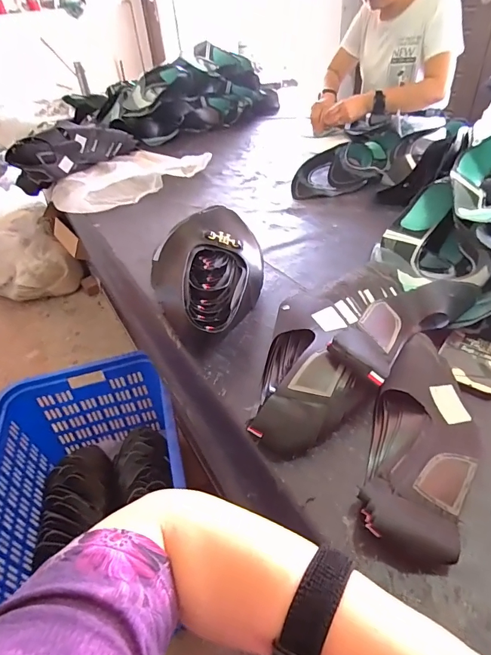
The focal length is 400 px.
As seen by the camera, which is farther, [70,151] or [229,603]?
[70,151]

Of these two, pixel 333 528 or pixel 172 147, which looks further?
pixel 172 147

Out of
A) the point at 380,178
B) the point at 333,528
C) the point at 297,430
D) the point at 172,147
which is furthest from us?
the point at 172,147

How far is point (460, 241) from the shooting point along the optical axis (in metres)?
0.61

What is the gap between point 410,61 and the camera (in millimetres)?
1294

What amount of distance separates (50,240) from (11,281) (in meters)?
0.28

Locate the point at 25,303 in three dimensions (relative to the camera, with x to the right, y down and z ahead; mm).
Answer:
(-1109, -119, 2005)

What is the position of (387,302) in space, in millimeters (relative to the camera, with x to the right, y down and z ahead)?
(197, -35, 553)

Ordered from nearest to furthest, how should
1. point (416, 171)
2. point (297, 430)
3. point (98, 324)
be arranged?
point (297, 430)
point (416, 171)
point (98, 324)

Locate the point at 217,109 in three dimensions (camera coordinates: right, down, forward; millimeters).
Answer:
(-111, -851, 1551)

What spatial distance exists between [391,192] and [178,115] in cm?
93.7

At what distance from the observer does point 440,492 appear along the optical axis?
37.6 centimetres

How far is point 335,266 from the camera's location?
28.88 inches

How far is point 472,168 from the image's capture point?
2.249 feet

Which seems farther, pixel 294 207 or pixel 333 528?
pixel 294 207

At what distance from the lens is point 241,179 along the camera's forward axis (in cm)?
112.7

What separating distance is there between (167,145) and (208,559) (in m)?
1.49

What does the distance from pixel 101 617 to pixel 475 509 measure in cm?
35.4

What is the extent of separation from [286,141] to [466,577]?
1332 millimetres

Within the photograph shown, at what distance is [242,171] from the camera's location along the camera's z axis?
1.18 metres

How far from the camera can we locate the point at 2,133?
1.86 metres

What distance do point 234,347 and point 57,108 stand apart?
1774 millimetres

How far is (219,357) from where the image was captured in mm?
569
